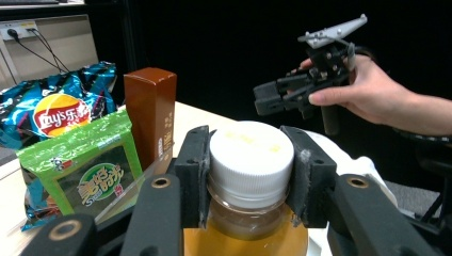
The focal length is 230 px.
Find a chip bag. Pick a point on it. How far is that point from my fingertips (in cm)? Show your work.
Where the fingertips would meet: at (247, 141), depth ≈ 11.2 cm
Chip bag: at (55, 104), depth ≈ 26.8 cm
Ahead = object depth - fingertip depth = 26.8 - 11.2 = 15.6 cm
Right of the fingertips ≈ -20.9 cm
Down from the fingertips ≈ -3.4 cm
Total distance = √(ahead² + right² + down²) = √(15.6² + (-20.9)² + (-3.4)²) = 26.3 cm
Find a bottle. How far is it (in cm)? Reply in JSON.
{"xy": [249, 229], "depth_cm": 8.2}
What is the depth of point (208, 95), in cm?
138.1
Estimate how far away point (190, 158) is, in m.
0.08
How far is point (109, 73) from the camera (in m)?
0.31
